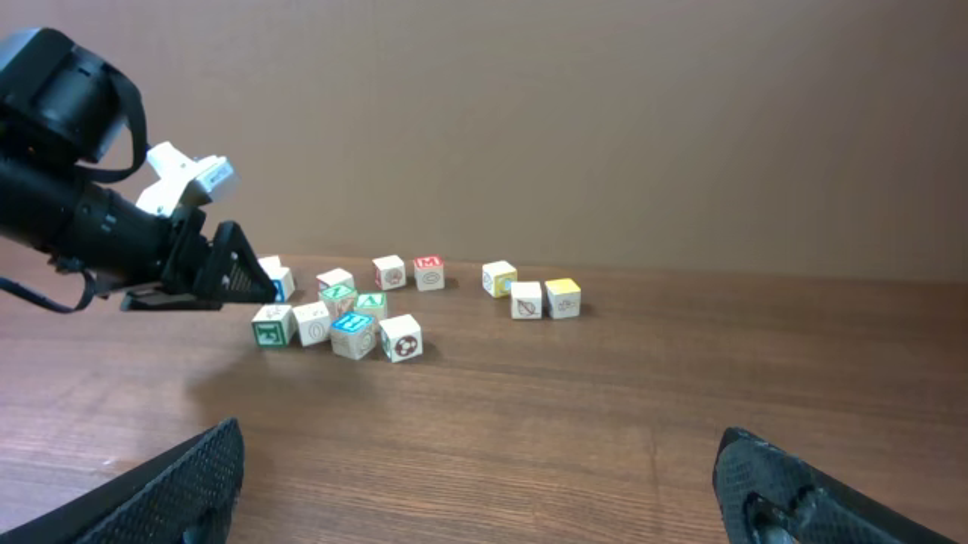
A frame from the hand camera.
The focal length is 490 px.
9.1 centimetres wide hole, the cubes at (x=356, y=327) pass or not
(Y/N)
Y
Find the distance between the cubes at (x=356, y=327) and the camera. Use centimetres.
It's roughly 44.7 centimetres from the lens.
